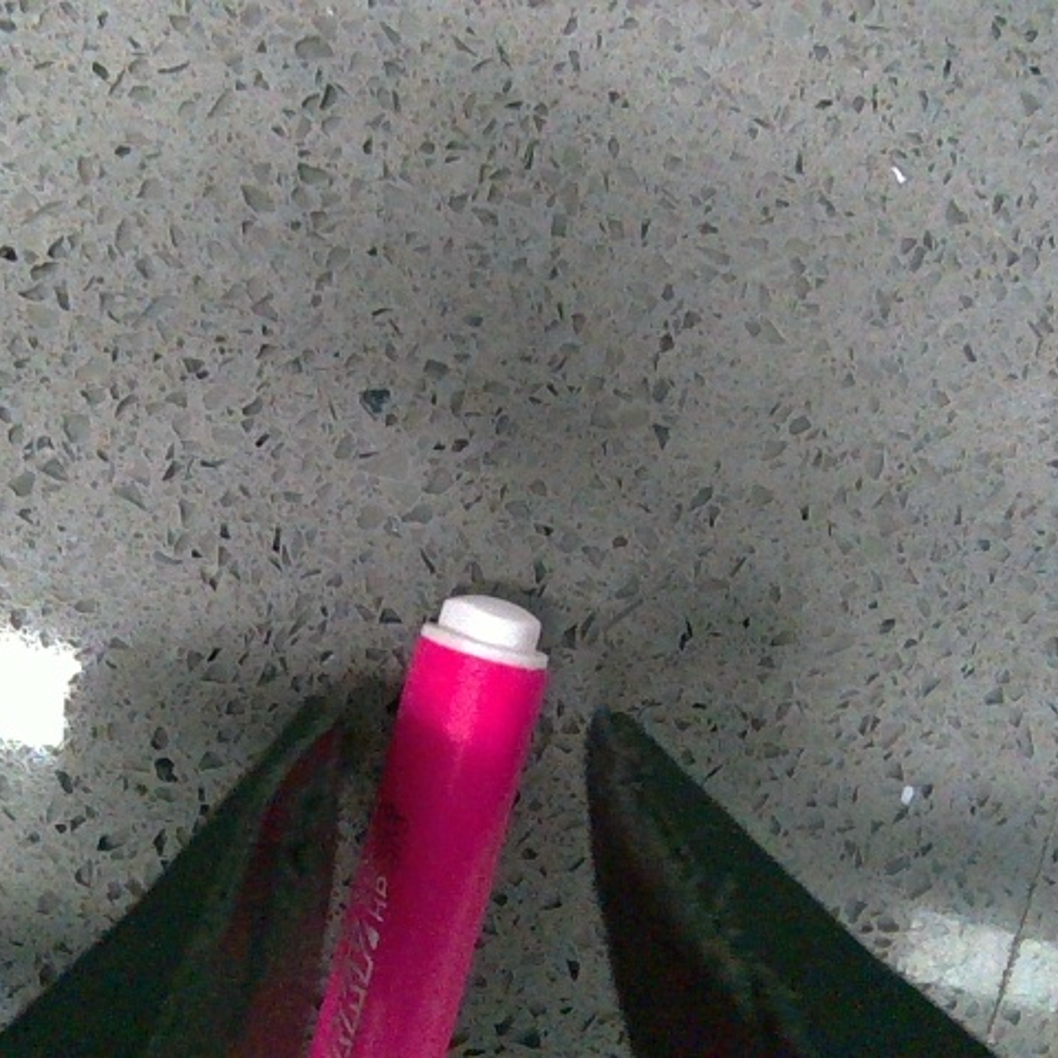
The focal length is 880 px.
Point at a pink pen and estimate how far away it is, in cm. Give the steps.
Location: (474, 684)
Edges: (374, 820), (499, 853)
Size in the image = √((499 - 374)² + (853 - 820)²) = 129 px
True size ≈ 1.3 cm
Depth = focal length · true size / size in the image = 880 · 1.3 / 129 = 8.9 cm
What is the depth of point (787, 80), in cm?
10.7
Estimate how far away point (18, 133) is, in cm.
9.1
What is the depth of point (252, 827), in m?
0.077
